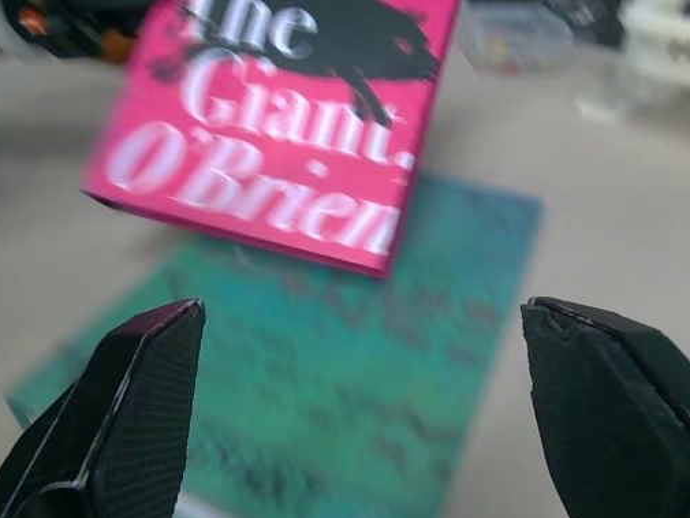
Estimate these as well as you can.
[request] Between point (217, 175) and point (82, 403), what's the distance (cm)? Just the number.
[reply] 20.4
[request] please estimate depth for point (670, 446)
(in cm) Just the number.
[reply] 6.3
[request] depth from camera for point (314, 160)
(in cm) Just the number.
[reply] 25.5
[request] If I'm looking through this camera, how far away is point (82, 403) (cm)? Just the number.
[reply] 6.4
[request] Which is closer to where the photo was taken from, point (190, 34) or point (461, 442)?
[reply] point (461, 442)
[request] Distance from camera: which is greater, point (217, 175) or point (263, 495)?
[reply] point (217, 175)
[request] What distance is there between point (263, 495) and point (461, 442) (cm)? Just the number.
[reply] 7.2
